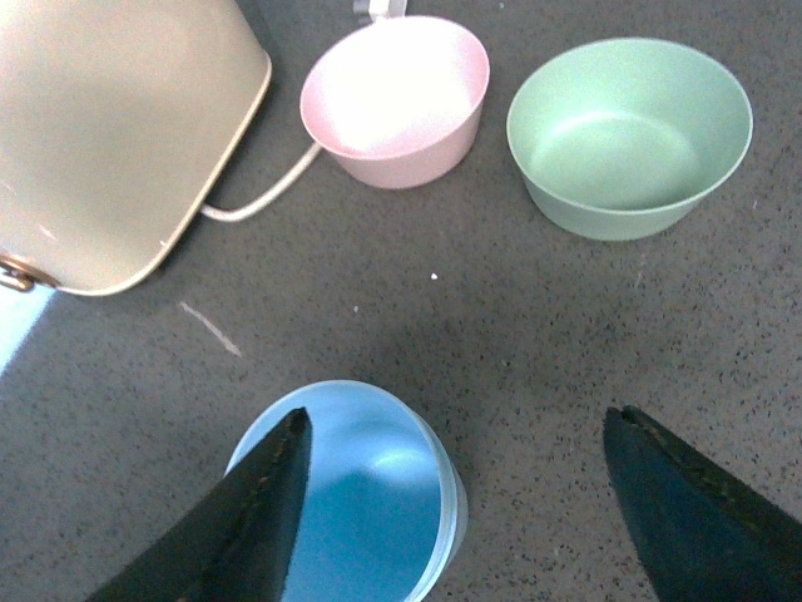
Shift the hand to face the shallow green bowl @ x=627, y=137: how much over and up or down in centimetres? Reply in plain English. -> To face the shallow green bowl head-on, the hand should translate 12.3 centimeters to the right and 1.1 centimeters up.
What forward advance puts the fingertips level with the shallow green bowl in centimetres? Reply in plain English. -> Along where the gripper points, the separation between its tips and the shallow green bowl is 22.4 centimeters.
